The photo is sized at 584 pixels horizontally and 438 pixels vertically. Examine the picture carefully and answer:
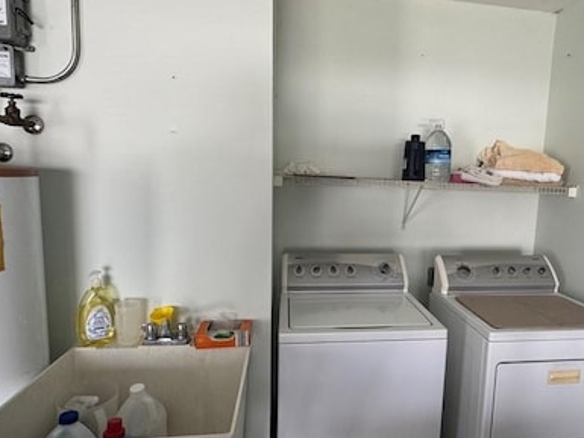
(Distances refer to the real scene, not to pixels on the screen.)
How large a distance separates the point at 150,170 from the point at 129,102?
22 cm

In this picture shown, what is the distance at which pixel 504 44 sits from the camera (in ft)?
6.85

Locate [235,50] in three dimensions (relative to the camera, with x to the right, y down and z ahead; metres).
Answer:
(-0.17, -0.55, 1.34)

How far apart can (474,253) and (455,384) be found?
0.80 meters

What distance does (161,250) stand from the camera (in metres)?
1.42

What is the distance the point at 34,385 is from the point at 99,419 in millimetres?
190

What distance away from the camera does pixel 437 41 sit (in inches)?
81.8

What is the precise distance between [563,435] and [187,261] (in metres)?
1.59

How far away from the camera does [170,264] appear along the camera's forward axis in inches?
56.1

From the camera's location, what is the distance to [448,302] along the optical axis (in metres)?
1.77

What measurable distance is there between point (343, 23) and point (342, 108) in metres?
0.43

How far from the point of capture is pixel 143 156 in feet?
4.53

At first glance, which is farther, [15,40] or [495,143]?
[495,143]

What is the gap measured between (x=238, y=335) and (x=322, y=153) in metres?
1.14

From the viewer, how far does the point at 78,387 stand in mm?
1324

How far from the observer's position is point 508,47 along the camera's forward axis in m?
2.09

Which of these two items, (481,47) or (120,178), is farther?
(481,47)

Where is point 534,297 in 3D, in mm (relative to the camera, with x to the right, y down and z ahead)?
(1216, 395, 1813)

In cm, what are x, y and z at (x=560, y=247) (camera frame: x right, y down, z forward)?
(147, 16, 197)

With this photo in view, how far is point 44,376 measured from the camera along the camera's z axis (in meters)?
1.19
